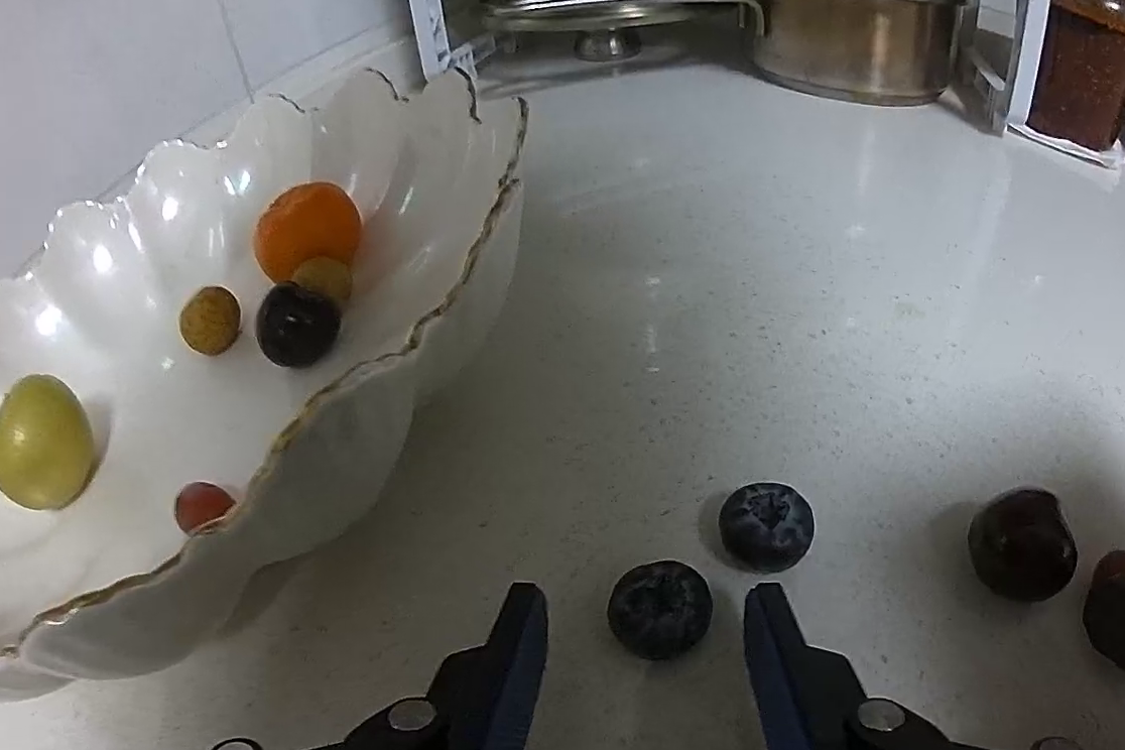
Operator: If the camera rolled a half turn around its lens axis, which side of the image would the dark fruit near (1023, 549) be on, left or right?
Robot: left
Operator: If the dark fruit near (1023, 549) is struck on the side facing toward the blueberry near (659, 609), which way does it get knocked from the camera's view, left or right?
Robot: right
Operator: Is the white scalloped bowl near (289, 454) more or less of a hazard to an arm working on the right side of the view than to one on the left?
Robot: less
